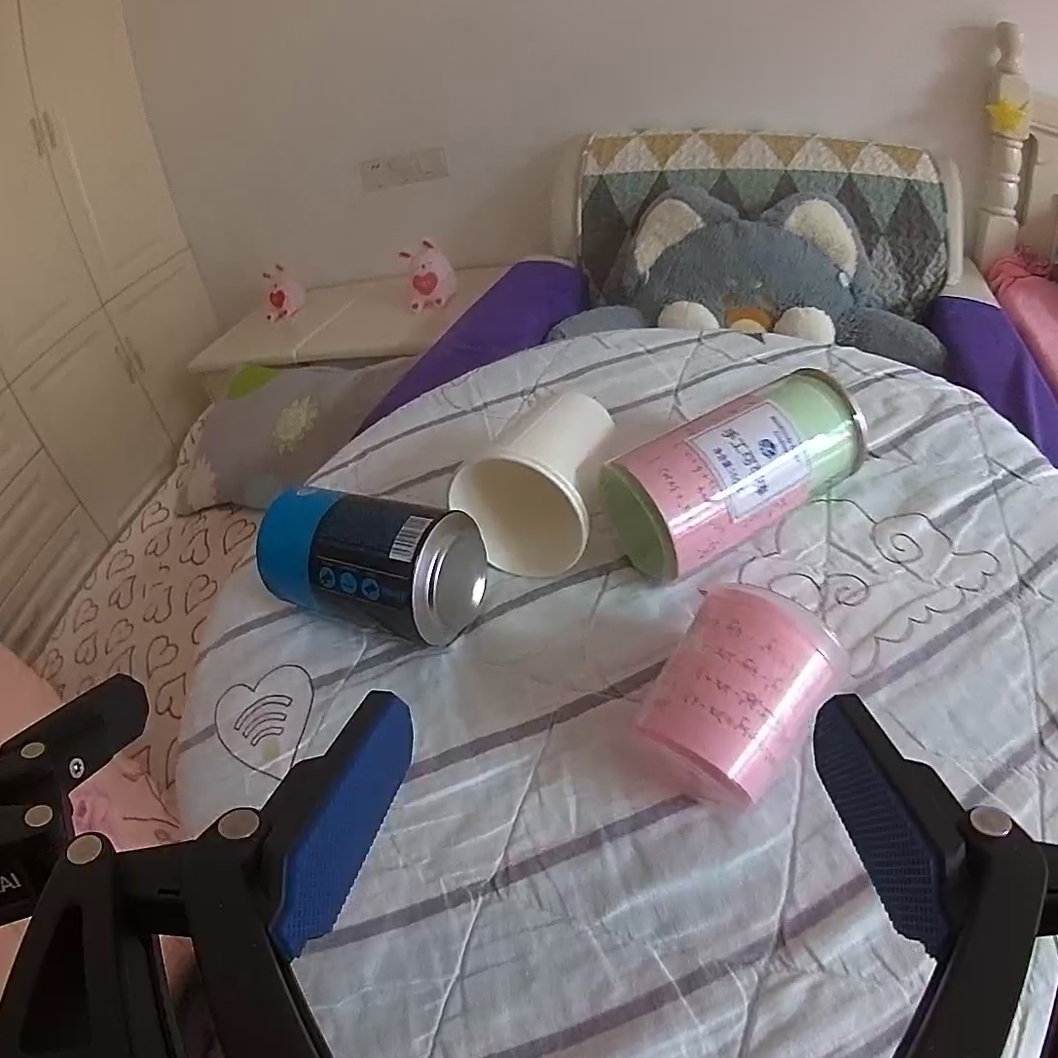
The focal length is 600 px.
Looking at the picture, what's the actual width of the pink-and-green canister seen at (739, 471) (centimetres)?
My estimate is 6.1 centimetres.
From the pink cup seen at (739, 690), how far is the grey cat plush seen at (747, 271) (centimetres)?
My estimate is 82.2 centimetres.
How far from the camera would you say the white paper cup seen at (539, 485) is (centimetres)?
Somewhere near 28.3 centimetres.
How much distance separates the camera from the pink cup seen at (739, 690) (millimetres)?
Approximately 199 millimetres.
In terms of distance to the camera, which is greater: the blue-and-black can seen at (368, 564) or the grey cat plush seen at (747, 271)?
The grey cat plush is the more distant one.
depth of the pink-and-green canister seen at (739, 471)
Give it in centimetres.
It's 27.1 centimetres away.
